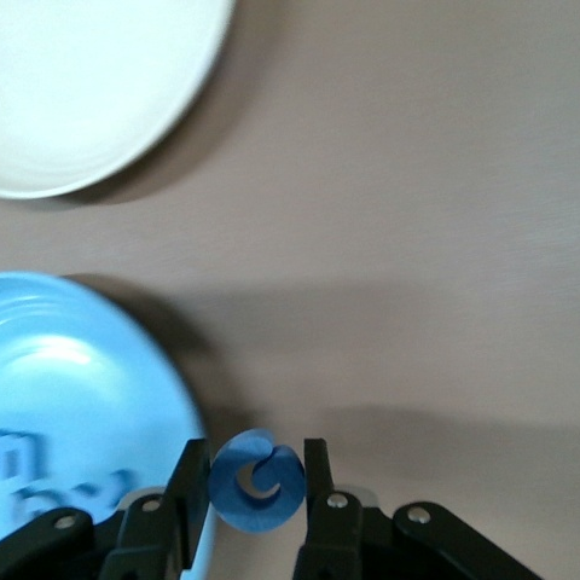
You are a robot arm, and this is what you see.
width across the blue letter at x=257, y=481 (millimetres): 31
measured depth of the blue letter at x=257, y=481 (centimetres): 14.6
